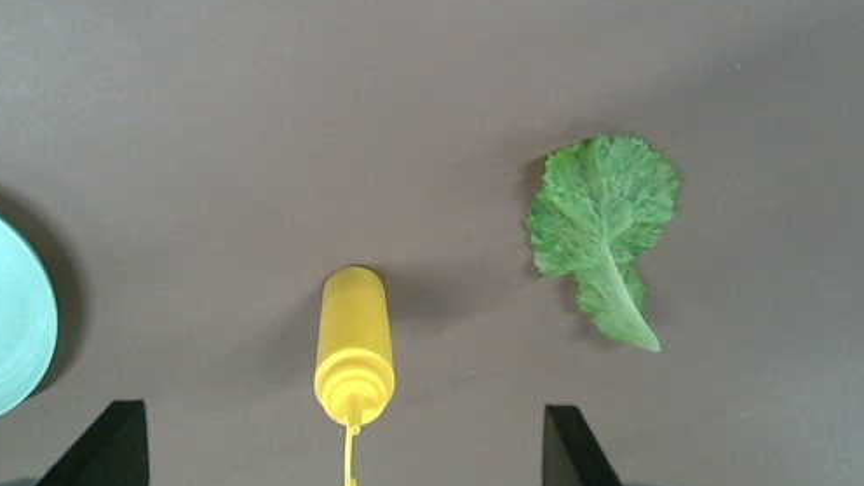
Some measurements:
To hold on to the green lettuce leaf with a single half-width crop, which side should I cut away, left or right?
Left.
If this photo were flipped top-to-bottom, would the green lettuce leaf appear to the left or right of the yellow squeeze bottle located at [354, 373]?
Right.
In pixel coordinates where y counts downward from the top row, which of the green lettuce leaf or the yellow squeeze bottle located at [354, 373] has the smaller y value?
The green lettuce leaf.
